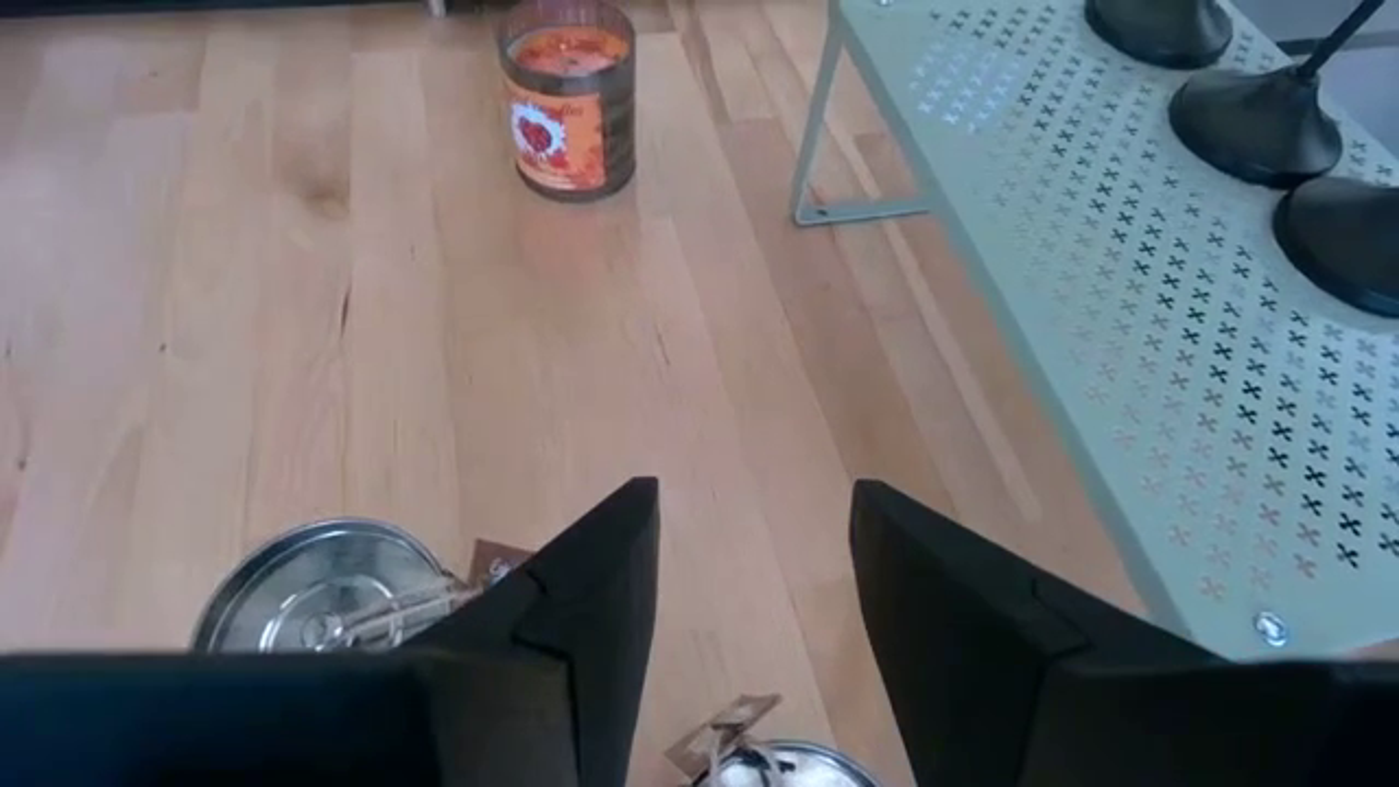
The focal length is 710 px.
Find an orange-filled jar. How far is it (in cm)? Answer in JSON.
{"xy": [565, 40], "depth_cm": 39.0}
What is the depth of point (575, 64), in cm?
37.5
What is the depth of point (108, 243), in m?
0.391
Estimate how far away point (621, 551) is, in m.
0.078
